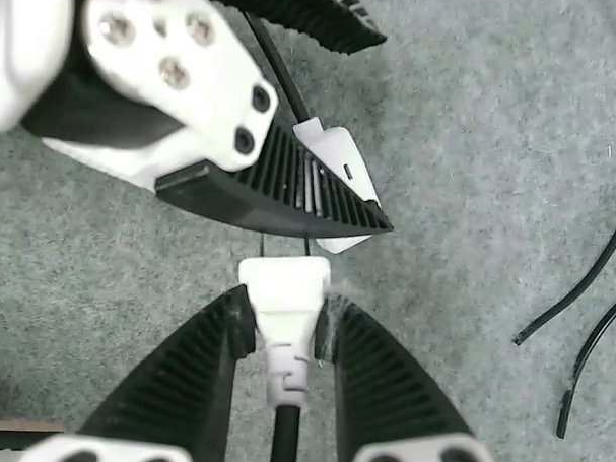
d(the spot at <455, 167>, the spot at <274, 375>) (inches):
6
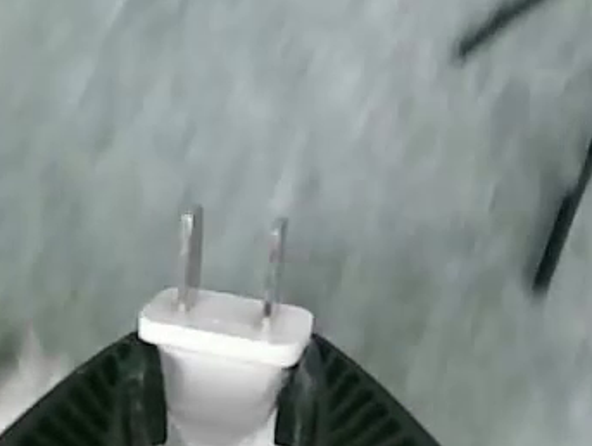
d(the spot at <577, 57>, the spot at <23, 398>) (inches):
6
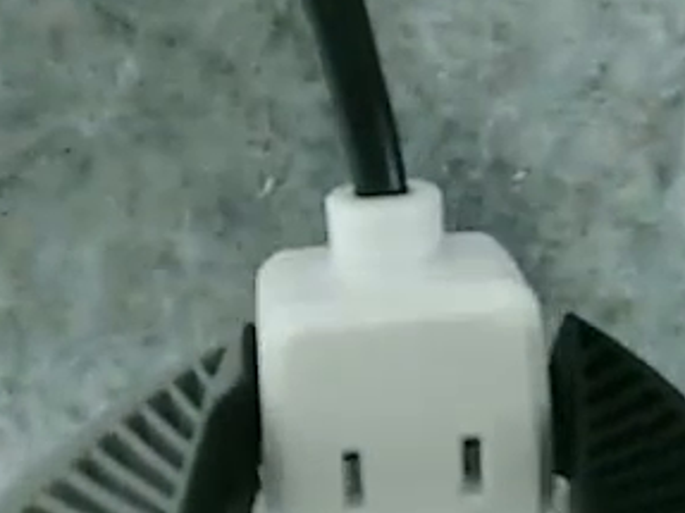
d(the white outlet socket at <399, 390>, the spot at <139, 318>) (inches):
2
